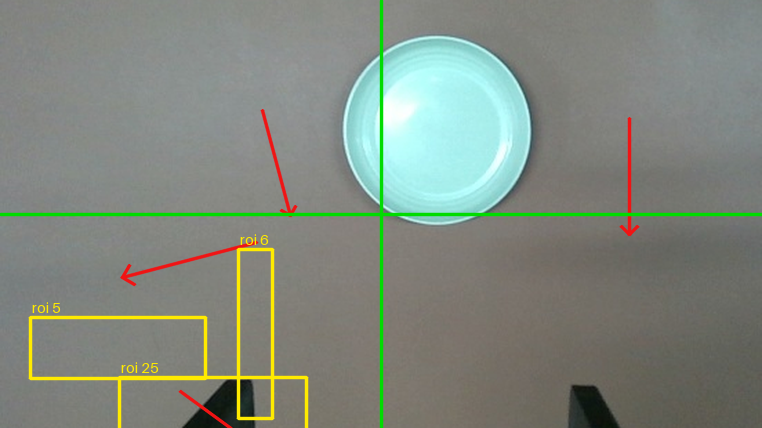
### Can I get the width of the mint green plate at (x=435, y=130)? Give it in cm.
20.1 centimetres

